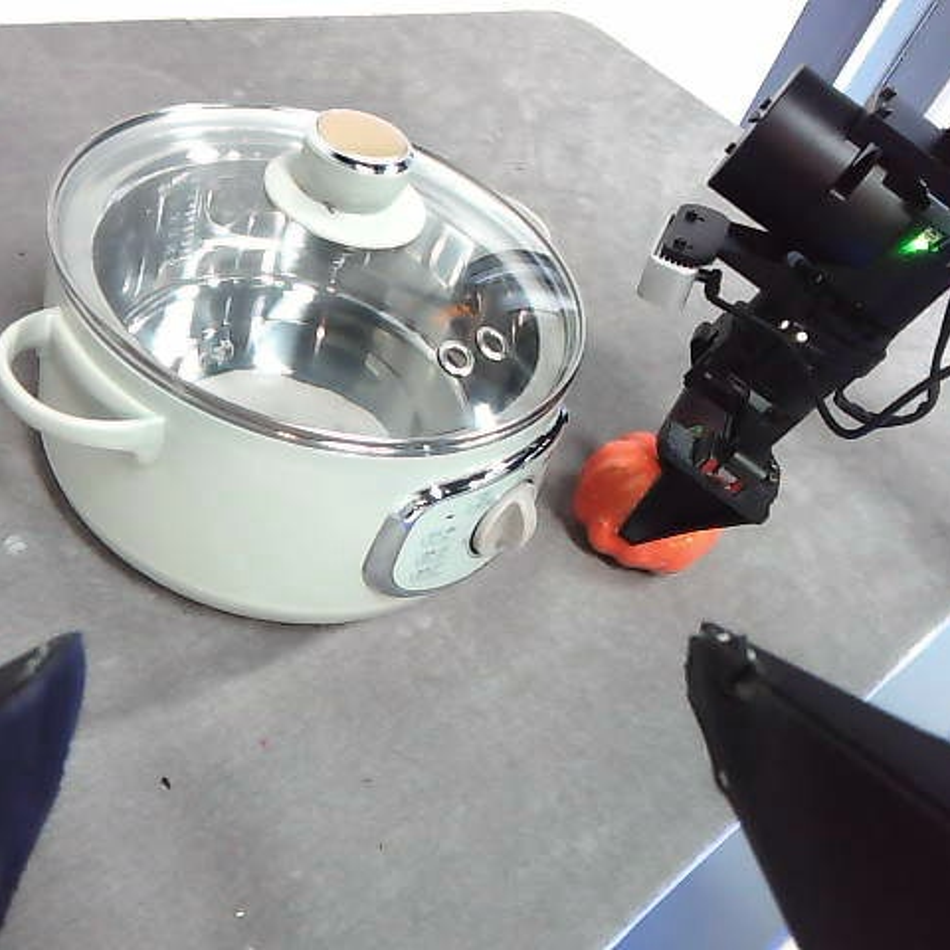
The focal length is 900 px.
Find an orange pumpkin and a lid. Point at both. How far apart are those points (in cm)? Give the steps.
Orange pumpkin: at (620, 470), depth ~ 48.9 cm
Lid: at (303, 327), depth ~ 50.3 cm
Offset across the image ~ 19.1 cm
Depth offset = 50.3 - 48.9 = 1.4 cm
Total distance = sqrt(offset across the image**2 + depth offset**2) = sqrt(19.1**2 + 1.4**2) = 19.2 cm
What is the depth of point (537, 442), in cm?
38.2
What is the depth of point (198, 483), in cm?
35.8
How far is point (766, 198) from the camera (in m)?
0.369
